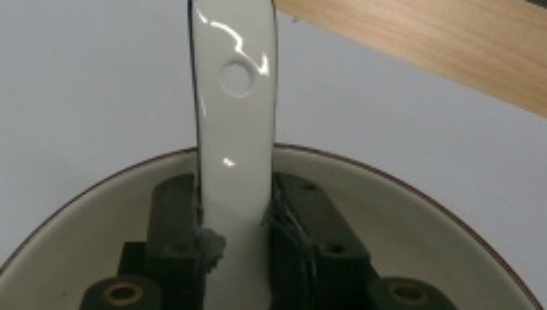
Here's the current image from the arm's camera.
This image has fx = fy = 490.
### Could you tell me how far apart the bowl near column 75, row 234 and the white ceramic spoon near column 233, row 87 really are?
~1.5in

### I'd like the distance from the camera to the bowl near column 75, row 234.
~3.0in

### Find the difference in distance from the camera, the point at column 502, row 193 versus the white ceramic spoon near column 233, row 87.
~4.6in

### Estimate the camera's range to the point at column 62, row 222.
~2.9in

### From this vantage point, how far off is the point at column 412, row 14?
~10.8in

### Could you estimate how far the point at column 401, row 130 is from the camera?
~8.3in

### distance from camera to the point at column 66, row 274?
~3.1in

